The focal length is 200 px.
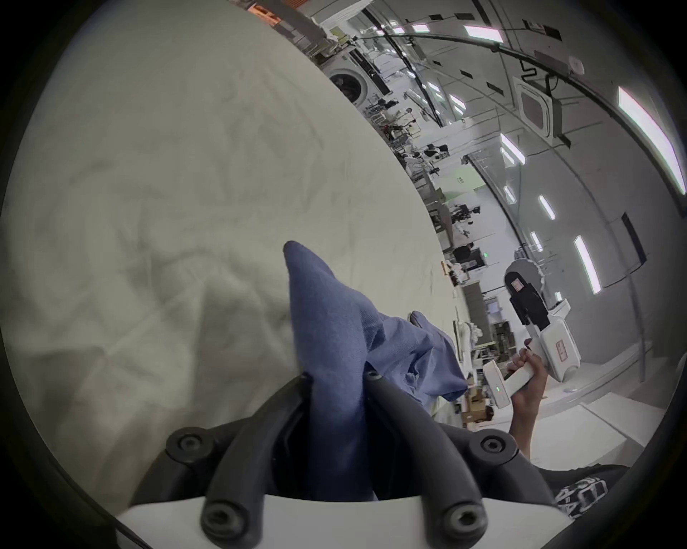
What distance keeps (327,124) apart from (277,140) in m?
0.190

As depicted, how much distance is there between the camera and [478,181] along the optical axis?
13.987 feet

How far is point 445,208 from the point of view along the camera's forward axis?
8.049 ft

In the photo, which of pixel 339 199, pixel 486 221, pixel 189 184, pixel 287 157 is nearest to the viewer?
pixel 189 184

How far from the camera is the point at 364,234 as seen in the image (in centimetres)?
26.2

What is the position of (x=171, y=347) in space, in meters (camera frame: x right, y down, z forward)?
(-0.078, 0.033, 0.066)

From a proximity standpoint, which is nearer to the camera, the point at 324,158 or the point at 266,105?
the point at 266,105

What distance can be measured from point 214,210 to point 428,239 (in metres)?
0.821

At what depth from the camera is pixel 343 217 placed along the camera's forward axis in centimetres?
22.8

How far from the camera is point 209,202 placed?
97 mm

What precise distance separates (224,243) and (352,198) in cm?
20.1

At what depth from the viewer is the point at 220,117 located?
0.110m

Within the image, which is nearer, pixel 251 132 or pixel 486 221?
pixel 251 132

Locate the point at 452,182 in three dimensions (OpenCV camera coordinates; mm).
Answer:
(3049, -2617, 4778)

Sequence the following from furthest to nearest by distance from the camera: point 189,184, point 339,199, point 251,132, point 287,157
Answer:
point 339,199 → point 287,157 → point 251,132 → point 189,184

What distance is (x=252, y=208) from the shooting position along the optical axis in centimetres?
12.4

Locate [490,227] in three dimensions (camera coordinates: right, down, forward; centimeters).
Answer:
(354.5, -116.7, 400.1)

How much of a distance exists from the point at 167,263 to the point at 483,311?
3922 mm

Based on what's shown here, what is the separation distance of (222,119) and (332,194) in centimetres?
14.4

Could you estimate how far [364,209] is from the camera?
0.952ft

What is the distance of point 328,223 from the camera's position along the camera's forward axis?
19.7 cm

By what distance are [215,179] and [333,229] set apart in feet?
0.401
